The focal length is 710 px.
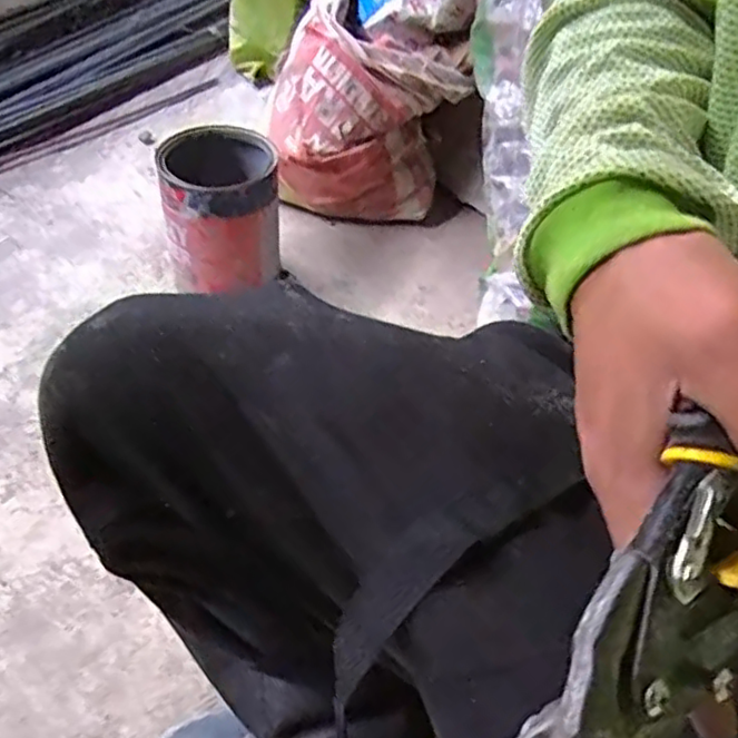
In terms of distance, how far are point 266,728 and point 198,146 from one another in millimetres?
724

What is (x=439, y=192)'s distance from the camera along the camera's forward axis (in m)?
1.189

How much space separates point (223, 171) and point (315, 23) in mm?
317

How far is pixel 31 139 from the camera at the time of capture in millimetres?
1278

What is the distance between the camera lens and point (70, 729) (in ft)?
2.062

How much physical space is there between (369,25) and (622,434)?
1004mm

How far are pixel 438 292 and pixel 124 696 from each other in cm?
71.8

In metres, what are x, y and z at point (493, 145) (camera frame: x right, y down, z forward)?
(0.165, -0.298, 0.954)

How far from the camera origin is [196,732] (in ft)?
1.919

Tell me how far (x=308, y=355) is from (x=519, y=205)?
25.42 inches

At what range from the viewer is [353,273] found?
1089mm

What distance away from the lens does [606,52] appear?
12.18 inches

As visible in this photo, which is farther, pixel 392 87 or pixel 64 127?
pixel 64 127

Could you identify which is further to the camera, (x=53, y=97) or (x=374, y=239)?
(x=53, y=97)

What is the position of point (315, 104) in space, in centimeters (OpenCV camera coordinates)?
(-8.0, -39.3, 104.9)

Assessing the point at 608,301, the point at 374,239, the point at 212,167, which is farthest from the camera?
the point at 374,239

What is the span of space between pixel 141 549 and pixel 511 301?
0.703 meters

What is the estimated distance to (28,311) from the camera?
98.6cm

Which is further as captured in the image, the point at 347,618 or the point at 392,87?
the point at 392,87

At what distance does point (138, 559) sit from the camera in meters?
0.351

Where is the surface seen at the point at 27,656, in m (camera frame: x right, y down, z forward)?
(-0.324, 0.272, 0.667)

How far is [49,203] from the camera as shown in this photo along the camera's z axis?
117.6cm

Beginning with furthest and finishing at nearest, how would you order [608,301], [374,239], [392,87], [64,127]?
[64,127], [374,239], [392,87], [608,301]
